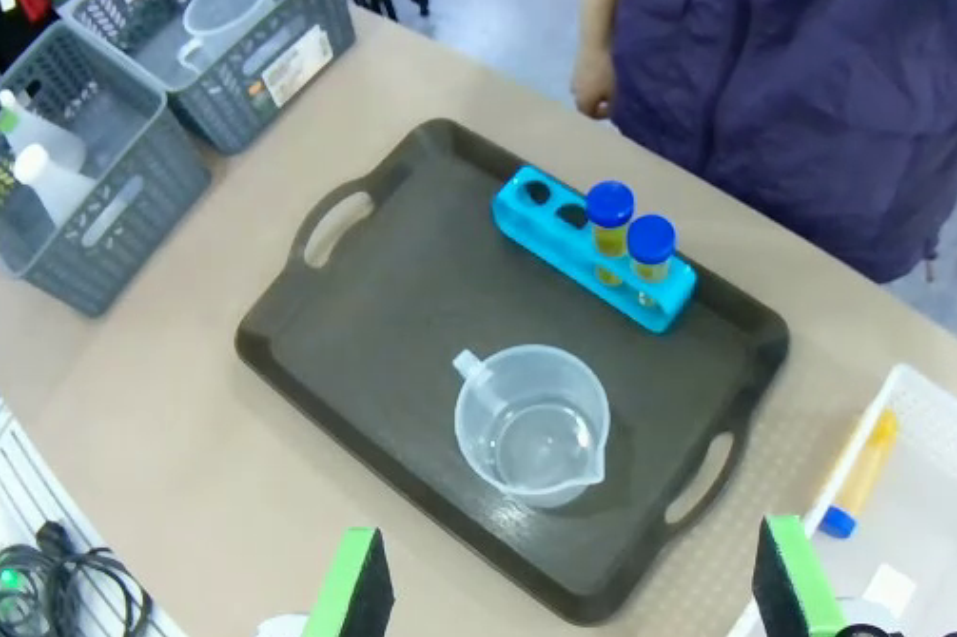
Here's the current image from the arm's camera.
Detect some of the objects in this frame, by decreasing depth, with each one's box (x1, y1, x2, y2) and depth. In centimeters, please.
1. dark brown tray: [236, 120, 788, 624], 59.1 cm
2. blue tube rack: [491, 165, 696, 333], 53.8 cm
3. white plastic bottle: [13, 145, 95, 226], 53.7 cm
4. clear measuring cup: [453, 344, 611, 508], 53.2 cm
5. yellow tube: [592, 222, 628, 285], 51.0 cm
6. yellow tube: [634, 261, 670, 283], 50.1 cm
7. yellow tube: [820, 409, 898, 538], 46.7 cm

